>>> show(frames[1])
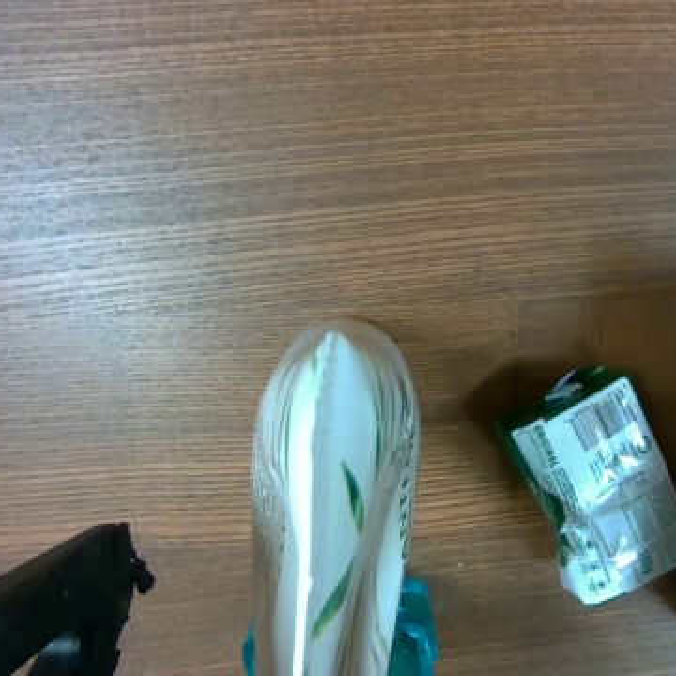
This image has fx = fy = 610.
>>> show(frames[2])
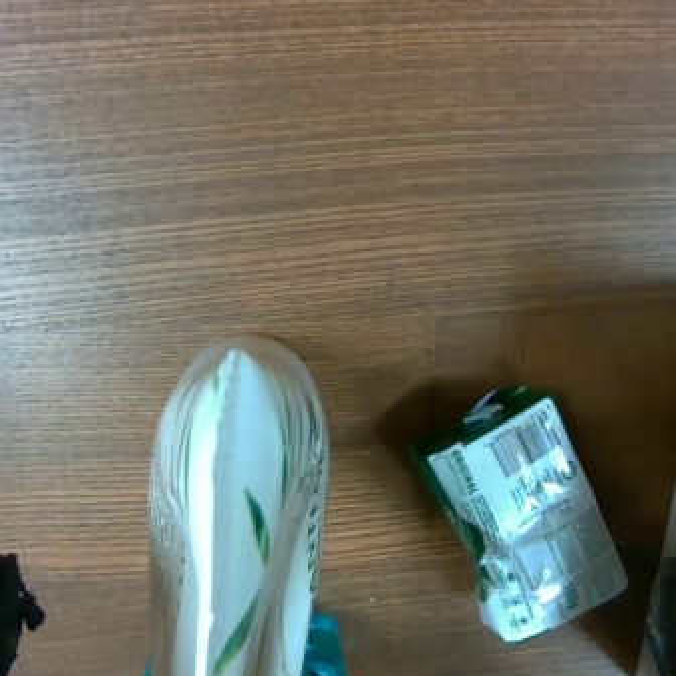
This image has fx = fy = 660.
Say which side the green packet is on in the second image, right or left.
Right
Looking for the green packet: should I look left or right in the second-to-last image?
Right
